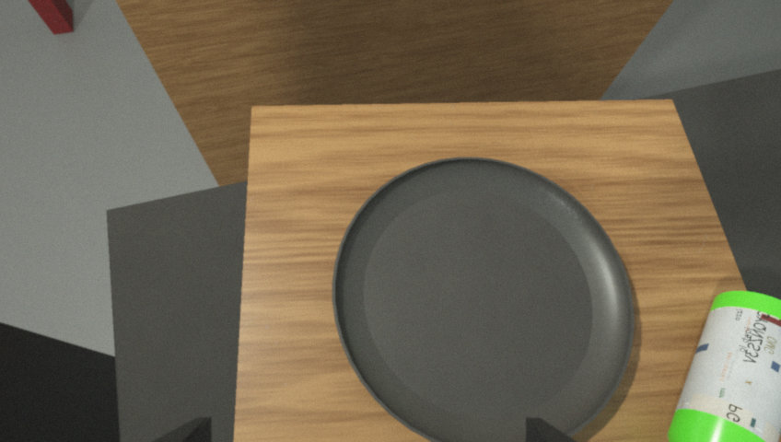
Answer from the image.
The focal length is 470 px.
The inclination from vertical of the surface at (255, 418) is 90°.
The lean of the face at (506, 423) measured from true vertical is 68°.
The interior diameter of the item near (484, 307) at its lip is 23.7 cm.
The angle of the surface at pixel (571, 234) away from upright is 66°.
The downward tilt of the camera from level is 66°.
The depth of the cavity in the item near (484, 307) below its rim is 1.8 cm.
